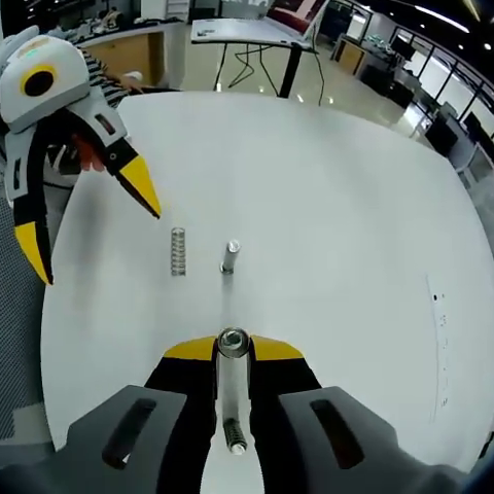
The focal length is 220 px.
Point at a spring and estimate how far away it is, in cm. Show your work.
Pixel: (177, 232)
Edge pixels: (178, 227), (178, 275)
Size in pixels = 275 − 227 = 48 px
True size ≈ 5.3 cm
Distance = focal length × true size ÷ size in pixels = 220 × 5.3 ÷ 48 = 24.3 cm
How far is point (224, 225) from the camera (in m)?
0.256
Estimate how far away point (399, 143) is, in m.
0.432
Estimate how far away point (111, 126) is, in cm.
13.9
